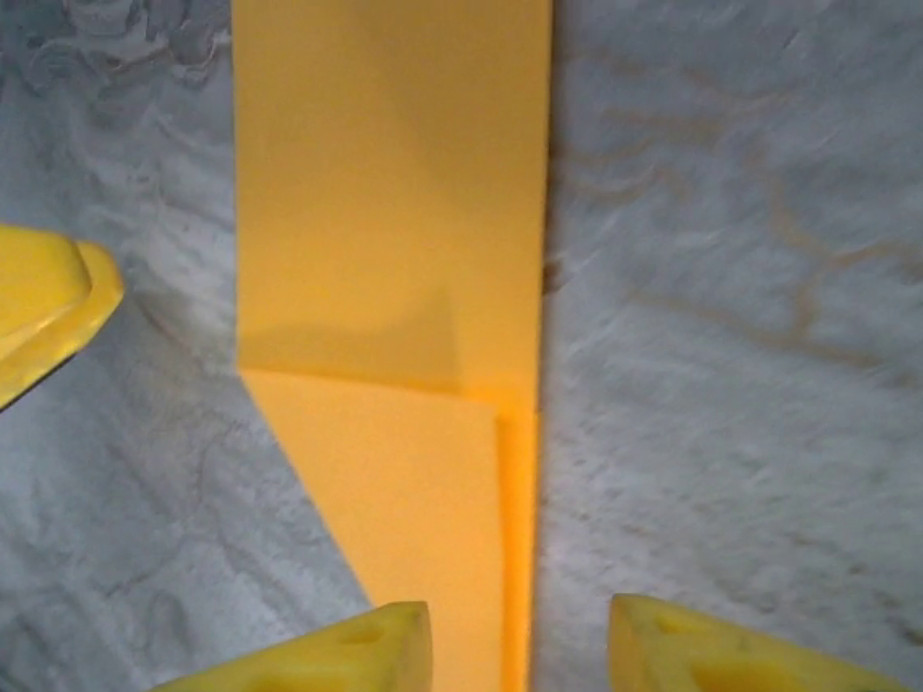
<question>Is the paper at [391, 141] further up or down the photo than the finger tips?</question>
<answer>up</answer>
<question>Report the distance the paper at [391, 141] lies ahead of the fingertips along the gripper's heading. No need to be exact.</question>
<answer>approximately 8cm</answer>
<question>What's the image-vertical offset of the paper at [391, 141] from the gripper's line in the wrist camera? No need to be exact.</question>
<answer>up 6cm</answer>
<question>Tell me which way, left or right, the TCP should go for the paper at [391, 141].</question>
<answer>left</answer>
